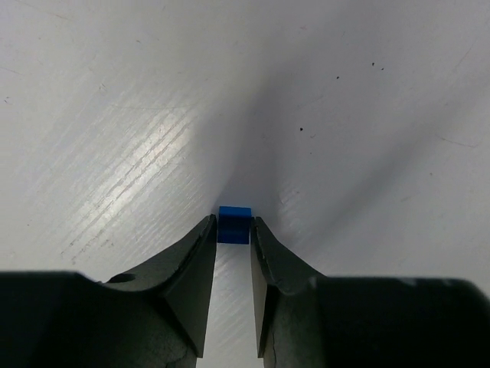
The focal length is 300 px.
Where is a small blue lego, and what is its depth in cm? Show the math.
Location: (234, 225)
Endpoints: (233, 243), (235, 207)
Size in the image = sqrt((235 - 233)^2 + (243 - 207)^2) = 36 px
Physical size: about 1.8 cm
Depth = focal length * physical size / size in the image = 300 * 1.8 / 36 = 15.0 cm
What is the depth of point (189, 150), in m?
0.14
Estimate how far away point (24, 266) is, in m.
0.16
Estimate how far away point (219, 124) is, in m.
0.14
